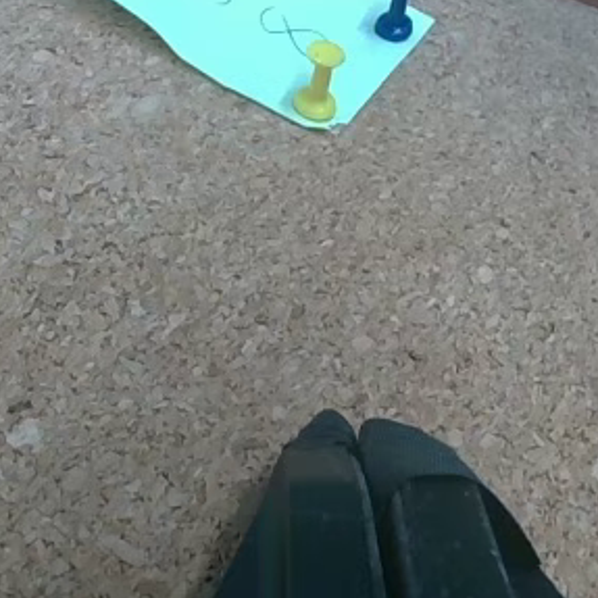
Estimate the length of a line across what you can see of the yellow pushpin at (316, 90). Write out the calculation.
Real size: about 1.4 cm
Endpoints: (311, 120), (326, 40)
Apparent size = sqrt((326 - 311)^2 + (120 - 40)^2) = 81 px
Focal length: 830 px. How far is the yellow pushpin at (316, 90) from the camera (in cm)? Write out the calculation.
Distance from the camera = focal length * real size / apparent size = 830 * 1.4 / 81 = 14.3 cm
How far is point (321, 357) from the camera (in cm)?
11.6
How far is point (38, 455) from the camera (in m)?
0.099
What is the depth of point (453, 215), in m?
0.138
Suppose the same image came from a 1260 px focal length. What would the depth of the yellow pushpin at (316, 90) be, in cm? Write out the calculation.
Distance from the camera = focal length * real size / apparent size = 1260 * 1.4 / 81 = 21.8 cm
